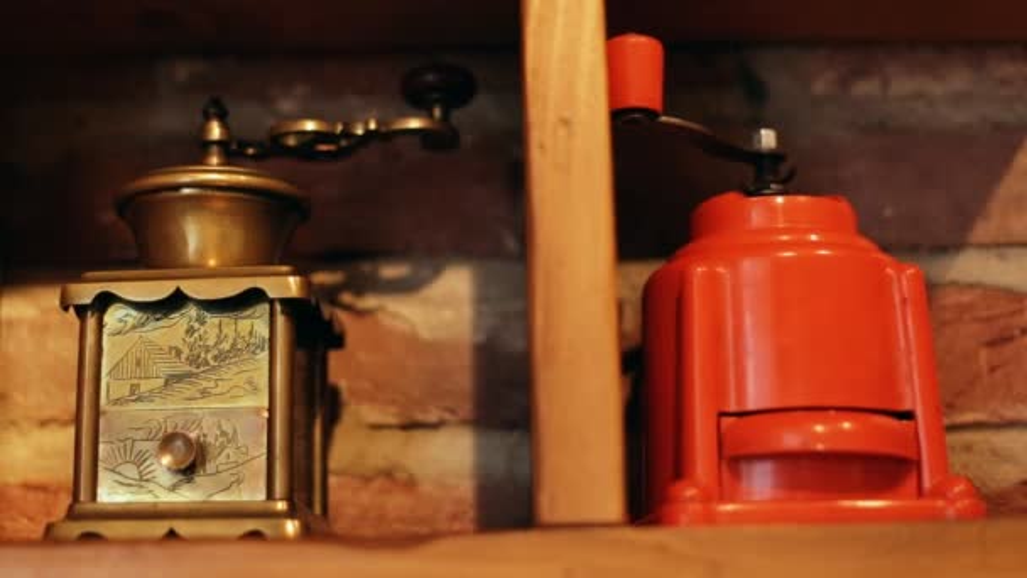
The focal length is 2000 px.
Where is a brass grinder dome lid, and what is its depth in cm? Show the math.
Location: (213, 183)
Edge pixels: (129, 183), (308, 198)
Span in the image = √((308 - 129)² + (198 - 183)²) = 180 px
Real span ≈ 7.2 cm
Depth = focal length · real span / span in the image = 2000 · 7.2 / 180 = 80.0 cm
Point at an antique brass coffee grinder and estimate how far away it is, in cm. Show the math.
Location: (218, 340)
Edge pixels: (134, 536), (418, 70)
Span in the image = √((418 - 134)² + (536 - 70)²) = 546 px
Real span ≈ 21.4 cm
Depth = focal length · real span / span in the image = 2000 · 21.4 / 546 = 78.4 cm
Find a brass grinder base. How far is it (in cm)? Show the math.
Location: (184, 526)
Edge pixels: (46, 529), (323, 523)
Span in the image = √((323 - 46)² + (529 - 523)²) = 277 px
Real span ≈ 10.5 cm
Depth = focal length · real span / span in the image = 2000 · 10.5 / 277 = 75.8 cm
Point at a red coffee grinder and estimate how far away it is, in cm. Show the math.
Location: (781, 352)
Edge pixels: (632, 34), (858, 518)
Span in the image = √((858 - 632)² + (518 - 34)²) = 534 px
Real span ≈ 19.9 cm
Depth = focal length · real span / span in the image = 2000 · 19.9 / 534 = 74.5 cm
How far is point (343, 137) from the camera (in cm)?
85.1
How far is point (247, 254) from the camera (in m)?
0.809
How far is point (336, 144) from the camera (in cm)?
85.8
